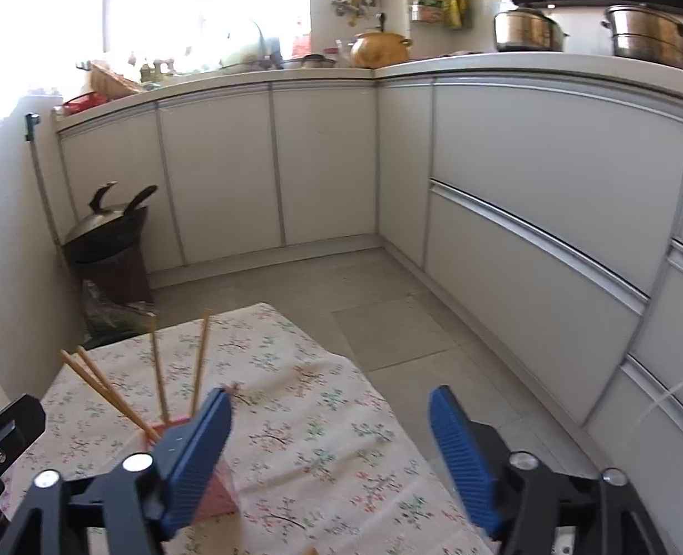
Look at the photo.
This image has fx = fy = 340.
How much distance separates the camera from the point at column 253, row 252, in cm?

133.4 centimetres

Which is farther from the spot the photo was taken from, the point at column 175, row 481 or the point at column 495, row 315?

the point at column 495, row 315

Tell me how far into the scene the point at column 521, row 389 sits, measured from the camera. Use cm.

76.9 centimetres

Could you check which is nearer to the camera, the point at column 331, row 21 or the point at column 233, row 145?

the point at column 233, row 145

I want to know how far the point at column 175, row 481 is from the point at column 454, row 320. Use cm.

106.3 centimetres

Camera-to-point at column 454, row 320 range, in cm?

104.5 centimetres

